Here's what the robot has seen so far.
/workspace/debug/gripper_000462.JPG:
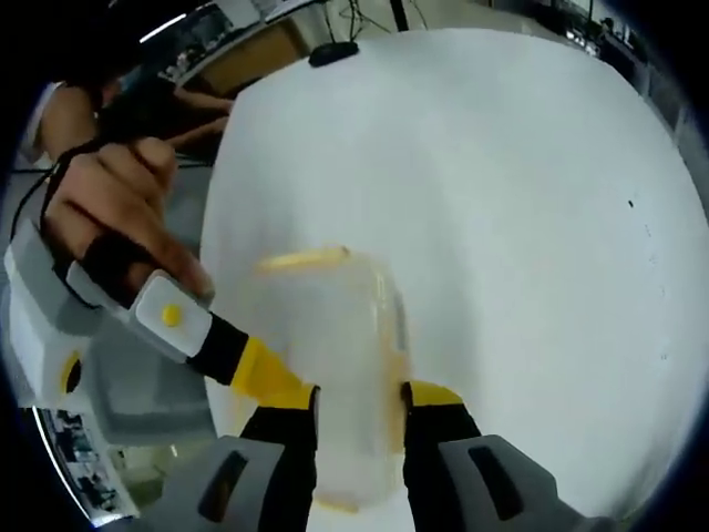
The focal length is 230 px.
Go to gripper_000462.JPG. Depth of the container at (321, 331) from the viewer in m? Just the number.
0.199
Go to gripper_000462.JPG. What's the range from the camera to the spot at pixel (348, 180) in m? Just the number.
0.226
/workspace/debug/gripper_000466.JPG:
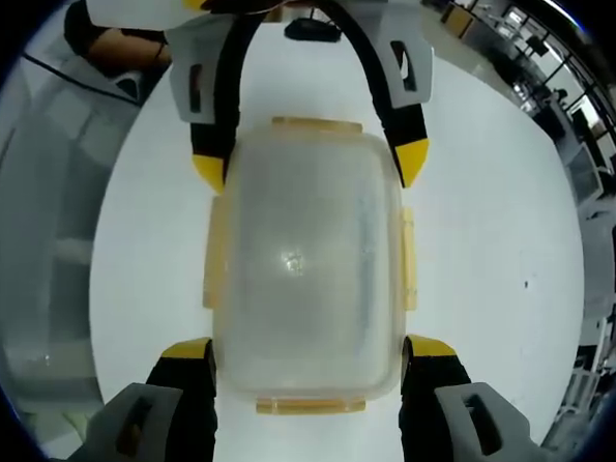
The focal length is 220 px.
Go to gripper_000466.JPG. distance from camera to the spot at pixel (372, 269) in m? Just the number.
0.118
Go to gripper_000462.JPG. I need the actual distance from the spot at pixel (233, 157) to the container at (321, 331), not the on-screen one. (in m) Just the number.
0.302
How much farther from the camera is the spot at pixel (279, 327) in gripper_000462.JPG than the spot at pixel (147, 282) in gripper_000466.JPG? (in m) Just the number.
0.050
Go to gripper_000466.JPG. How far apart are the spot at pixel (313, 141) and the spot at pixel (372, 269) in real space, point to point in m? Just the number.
0.086
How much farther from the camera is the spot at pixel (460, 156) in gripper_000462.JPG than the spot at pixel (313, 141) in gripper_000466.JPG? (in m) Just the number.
0.069
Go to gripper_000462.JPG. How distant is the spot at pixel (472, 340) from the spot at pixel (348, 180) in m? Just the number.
0.190
